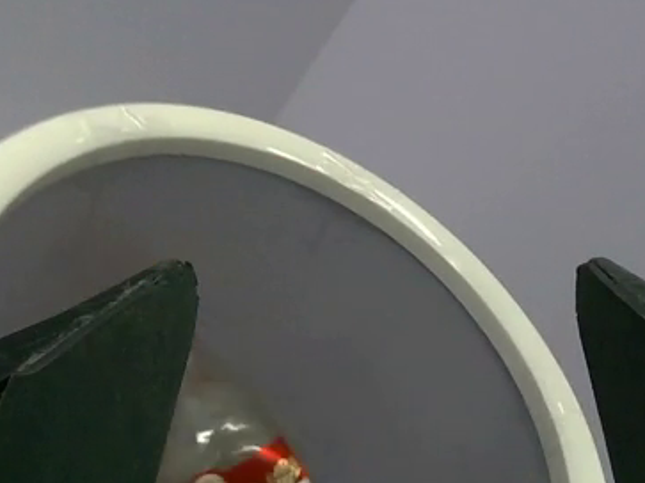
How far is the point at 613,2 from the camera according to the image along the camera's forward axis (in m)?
0.431

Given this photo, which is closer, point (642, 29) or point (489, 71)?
point (642, 29)

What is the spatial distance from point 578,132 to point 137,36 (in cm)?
31.6

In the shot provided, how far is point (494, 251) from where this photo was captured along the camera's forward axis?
50.9cm

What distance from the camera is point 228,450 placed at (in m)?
0.383

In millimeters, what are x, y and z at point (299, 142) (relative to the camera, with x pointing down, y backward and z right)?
(-47, -331, -10)

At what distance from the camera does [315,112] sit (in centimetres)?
62.9

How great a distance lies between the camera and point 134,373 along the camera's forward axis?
0.121 metres

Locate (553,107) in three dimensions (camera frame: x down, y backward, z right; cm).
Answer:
(-9.4, -46.8, 16.2)

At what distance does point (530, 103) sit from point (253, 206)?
0.823ft

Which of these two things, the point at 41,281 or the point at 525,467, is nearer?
the point at 41,281

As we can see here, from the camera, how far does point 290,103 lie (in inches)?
25.55

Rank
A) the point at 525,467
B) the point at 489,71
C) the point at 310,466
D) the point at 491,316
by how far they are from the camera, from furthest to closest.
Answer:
the point at 489,71
the point at 310,466
the point at 491,316
the point at 525,467

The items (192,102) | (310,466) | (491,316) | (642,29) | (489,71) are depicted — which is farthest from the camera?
(192,102)

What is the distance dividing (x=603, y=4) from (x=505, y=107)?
0.325 ft

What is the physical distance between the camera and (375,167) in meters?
0.585

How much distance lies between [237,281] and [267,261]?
17mm

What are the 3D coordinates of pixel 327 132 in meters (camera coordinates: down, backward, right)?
(-0.098, -0.620, 0.006)

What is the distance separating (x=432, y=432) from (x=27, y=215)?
0.680 feet

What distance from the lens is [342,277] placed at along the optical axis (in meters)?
0.348

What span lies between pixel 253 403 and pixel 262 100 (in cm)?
32.7

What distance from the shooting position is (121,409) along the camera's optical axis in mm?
116

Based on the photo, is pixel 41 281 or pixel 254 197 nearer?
pixel 41 281
